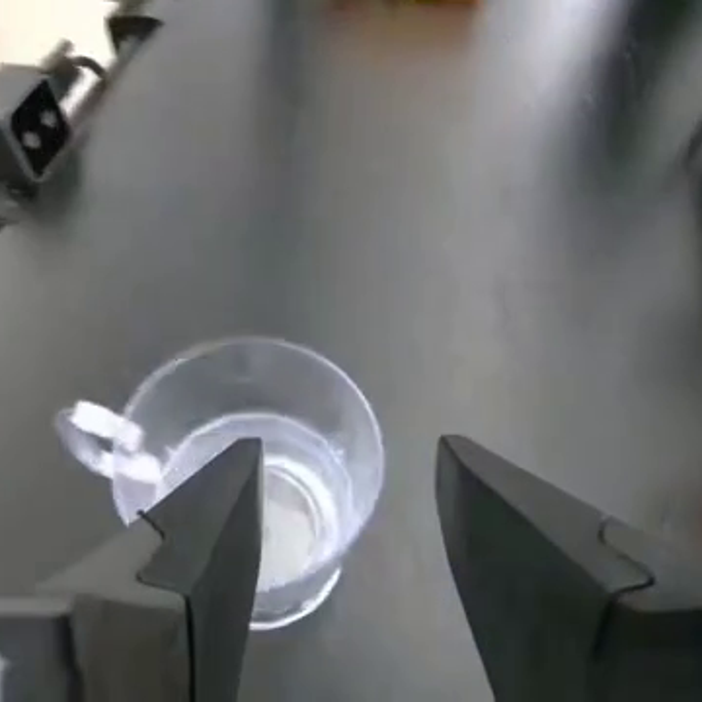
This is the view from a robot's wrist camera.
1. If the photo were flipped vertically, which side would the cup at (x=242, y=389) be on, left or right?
left
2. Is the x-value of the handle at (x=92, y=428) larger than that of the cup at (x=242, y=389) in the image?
no
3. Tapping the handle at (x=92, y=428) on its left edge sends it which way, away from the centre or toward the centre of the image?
toward the centre
